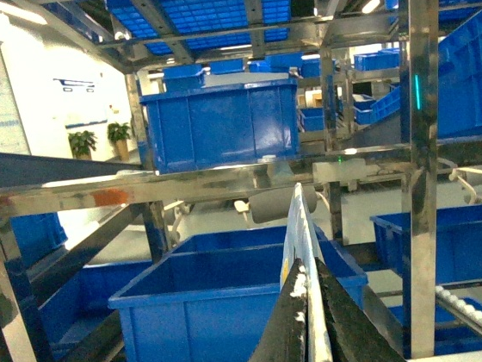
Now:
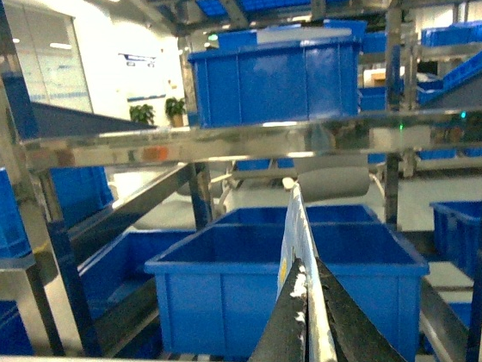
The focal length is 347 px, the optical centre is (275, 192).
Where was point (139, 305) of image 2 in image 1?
[99, 341]
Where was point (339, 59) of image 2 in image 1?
[279, 99]
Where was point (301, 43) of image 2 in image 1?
[245, 86]
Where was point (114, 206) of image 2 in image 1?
[69, 244]
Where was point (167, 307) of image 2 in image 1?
[133, 340]
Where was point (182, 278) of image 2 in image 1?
[146, 310]
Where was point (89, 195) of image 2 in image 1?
[41, 235]
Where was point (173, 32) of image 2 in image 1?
[119, 69]
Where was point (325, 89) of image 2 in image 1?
[269, 125]
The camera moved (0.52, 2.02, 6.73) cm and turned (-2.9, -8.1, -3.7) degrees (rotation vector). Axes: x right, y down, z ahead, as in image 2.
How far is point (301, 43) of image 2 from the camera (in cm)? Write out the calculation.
Match in image 1: (245, 86)
Lens distortion: small
With the camera's turn undone = (245, 86) rotated by (2.9, 8.1, 3.7) degrees = (302, 66)
Shift in y = 66 - 43 = 23 px
Pixels from centre = 66 - 192 = -126 px
Depth = (focal length * move down - pixels from centre * move ahead) / shift = (347 * 2.02 - (-126) * 6.73) / 23 = (700.94 - (-847.98)) / 23 = 1548.92 / 23 = 67.3 cm
